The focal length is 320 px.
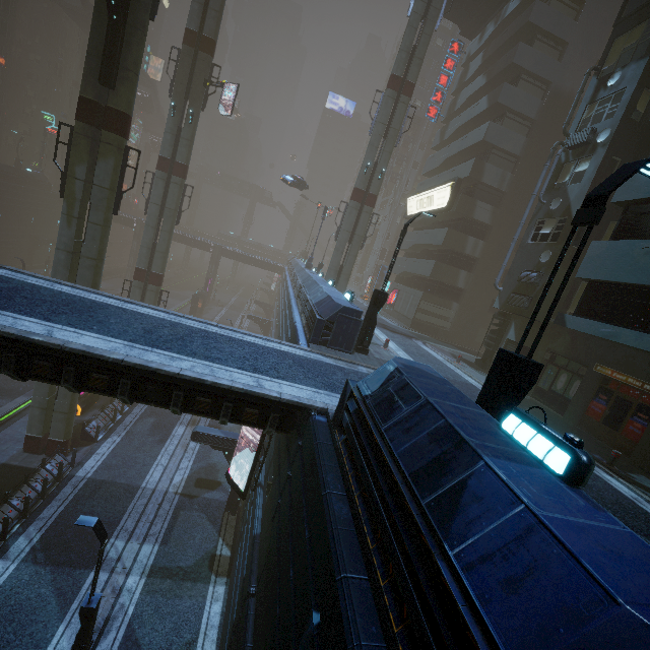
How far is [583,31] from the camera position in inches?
1036

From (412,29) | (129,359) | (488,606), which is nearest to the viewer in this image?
(488,606)

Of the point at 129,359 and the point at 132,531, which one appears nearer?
the point at 129,359

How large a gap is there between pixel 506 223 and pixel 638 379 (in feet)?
67.9

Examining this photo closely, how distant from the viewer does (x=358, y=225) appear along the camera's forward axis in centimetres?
2853

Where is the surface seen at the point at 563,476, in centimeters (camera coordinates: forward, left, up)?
(392, -287, -183)

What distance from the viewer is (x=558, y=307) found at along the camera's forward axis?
16734mm

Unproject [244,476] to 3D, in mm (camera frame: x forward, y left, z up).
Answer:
(18547, 4608, -8665)

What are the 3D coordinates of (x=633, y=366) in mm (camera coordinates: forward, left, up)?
(12930, -12263, -1636)

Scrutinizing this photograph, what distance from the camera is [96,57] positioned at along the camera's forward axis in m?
14.7

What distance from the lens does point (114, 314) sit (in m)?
9.99

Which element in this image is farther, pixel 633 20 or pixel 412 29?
pixel 412 29

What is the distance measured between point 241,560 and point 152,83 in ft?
294

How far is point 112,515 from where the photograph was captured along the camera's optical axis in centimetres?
1673

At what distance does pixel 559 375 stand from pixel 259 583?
52.6ft

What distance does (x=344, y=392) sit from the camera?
24.5 feet

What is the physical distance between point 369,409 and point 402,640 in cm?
324

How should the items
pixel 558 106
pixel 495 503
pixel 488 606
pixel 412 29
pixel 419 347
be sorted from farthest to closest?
1. pixel 558 106
2. pixel 412 29
3. pixel 419 347
4. pixel 495 503
5. pixel 488 606

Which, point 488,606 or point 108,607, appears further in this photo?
point 108,607

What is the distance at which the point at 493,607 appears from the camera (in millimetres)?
2686

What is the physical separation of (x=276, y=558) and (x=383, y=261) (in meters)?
52.9

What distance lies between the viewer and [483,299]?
31.0 metres

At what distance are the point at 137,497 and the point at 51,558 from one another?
14.5ft
